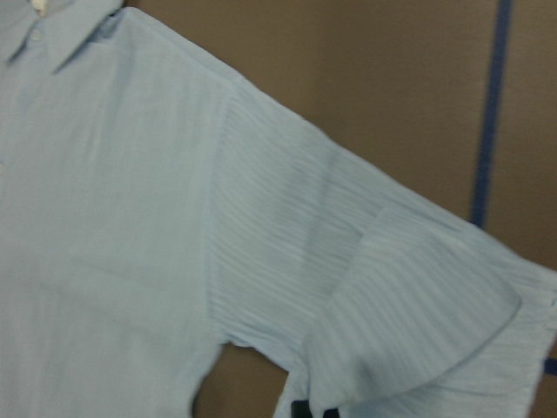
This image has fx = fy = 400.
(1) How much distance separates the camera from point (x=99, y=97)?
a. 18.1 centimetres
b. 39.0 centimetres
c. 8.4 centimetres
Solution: b.
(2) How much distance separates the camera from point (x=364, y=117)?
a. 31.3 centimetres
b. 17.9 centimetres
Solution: a.
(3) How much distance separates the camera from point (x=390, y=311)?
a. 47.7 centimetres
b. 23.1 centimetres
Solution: b.
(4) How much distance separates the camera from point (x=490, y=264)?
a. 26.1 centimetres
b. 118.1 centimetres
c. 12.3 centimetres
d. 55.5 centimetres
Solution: a.
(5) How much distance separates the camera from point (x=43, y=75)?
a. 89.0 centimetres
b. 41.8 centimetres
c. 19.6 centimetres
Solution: b.
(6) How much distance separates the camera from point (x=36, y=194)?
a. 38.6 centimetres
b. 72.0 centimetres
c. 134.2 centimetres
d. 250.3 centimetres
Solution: a.
